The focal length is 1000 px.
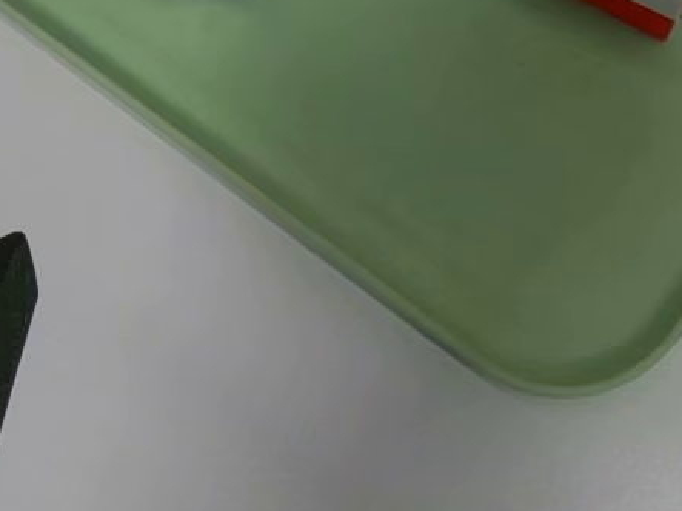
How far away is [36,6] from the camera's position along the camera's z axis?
0.996 ft

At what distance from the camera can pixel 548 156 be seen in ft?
0.897

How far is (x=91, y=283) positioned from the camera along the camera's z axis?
0.297 m

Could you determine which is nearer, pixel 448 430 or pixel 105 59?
pixel 448 430

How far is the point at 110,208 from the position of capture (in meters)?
0.297

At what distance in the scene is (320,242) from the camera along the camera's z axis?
0.281 metres

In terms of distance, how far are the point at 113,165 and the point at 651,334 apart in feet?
0.527

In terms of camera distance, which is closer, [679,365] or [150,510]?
[679,365]

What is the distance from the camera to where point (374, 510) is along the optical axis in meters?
0.277

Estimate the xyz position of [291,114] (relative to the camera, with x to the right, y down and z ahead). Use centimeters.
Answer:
(-1.4, -4.0, 28.7)

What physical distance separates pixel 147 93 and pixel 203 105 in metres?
0.018

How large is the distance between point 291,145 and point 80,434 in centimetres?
10.6

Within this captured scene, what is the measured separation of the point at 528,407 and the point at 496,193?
59 millimetres

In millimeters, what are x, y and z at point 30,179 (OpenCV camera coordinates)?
(-94, -23, 302)

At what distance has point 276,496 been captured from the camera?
28.2 cm

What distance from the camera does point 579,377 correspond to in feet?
0.881

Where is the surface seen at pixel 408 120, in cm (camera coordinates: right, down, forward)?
(1.9, -3.7, 28.1)

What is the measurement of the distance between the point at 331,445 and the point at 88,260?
91mm

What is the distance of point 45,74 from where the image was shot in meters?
0.304

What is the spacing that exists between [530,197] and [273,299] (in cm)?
7.7
